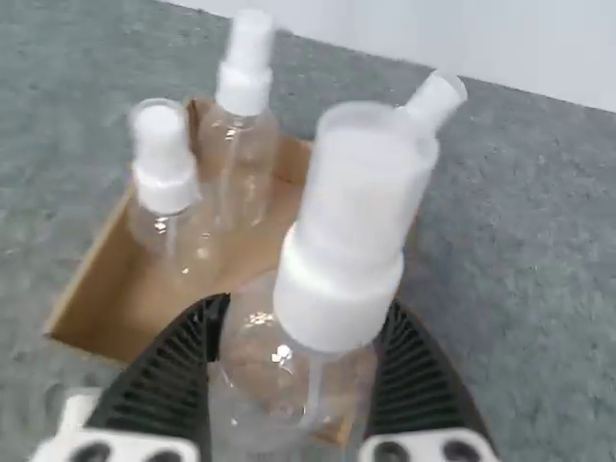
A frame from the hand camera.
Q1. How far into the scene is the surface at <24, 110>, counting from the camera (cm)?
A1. Depth: 37.3 centimeters.

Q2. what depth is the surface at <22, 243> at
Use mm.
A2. Its depth is about 324 millimeters.

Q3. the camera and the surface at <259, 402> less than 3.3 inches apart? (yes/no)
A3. No.

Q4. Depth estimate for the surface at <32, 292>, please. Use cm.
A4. That's 30.6 centimeters.

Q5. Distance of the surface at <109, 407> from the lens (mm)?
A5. The depth is 82 millimeters.

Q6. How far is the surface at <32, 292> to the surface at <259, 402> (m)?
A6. 0.264 meters

